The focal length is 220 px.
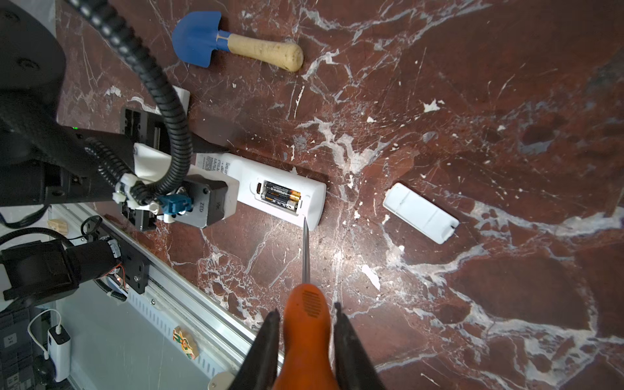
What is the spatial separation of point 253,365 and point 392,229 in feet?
0.589

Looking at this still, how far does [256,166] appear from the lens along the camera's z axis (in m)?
0.249

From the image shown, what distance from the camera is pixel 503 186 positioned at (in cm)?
17.3

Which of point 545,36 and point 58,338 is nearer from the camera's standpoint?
point 545,36

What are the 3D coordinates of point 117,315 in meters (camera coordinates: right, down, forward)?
(-0.404, 0.239, 0.474)

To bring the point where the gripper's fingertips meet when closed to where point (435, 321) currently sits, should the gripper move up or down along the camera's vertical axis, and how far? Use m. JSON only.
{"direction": "down", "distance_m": 0.059}

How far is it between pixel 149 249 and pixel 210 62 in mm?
316

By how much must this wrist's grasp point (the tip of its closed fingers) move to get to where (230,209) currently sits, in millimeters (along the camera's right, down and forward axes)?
(-62, -41, 94)

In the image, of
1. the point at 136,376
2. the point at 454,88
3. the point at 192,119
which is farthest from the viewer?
the point at 136,376

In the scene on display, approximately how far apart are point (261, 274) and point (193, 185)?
172mm

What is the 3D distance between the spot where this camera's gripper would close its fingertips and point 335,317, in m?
0.179

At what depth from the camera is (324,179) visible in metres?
0.236

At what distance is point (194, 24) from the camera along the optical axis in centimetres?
27.8

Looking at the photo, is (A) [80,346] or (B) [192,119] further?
(A) [80,346]

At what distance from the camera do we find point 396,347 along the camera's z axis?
0.225 metres

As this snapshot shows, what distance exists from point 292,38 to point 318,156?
4.71 inches

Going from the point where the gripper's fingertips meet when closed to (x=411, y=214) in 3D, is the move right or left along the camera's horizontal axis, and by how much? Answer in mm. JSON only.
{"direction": "right", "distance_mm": 99}

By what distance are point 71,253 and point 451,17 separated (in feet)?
1.929

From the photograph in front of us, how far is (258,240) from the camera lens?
28.5 cm

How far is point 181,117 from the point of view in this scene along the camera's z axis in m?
0.107

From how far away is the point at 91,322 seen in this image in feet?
1.768

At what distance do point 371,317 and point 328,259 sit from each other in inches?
2.78

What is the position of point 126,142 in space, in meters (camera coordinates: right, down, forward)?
(-0.153, -0.044, 0.190)

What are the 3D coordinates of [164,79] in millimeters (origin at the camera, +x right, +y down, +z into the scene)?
(-60, -48, 95)

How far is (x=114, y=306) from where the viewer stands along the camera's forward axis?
475 mm

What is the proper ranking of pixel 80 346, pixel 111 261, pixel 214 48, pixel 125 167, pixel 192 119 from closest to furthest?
pixel 125 167 < pixel 214 48 < pixel 192 119 < pixel 111 261 < pixel 80 346

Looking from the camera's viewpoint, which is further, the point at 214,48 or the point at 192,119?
the point at 192,119
